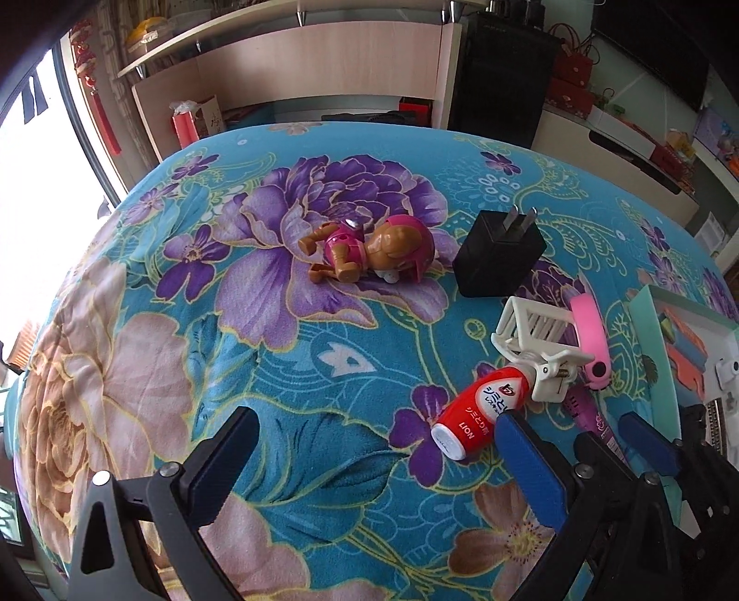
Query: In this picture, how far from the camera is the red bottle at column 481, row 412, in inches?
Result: 4.6 in.
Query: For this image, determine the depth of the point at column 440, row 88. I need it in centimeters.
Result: 74.2 cm.
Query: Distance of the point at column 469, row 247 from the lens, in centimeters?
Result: 15.8 cm.
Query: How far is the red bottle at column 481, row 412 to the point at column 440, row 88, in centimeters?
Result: 111.6 cm.
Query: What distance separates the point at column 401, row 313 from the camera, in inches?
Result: 6.4 in.
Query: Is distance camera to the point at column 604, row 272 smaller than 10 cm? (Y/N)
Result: N.
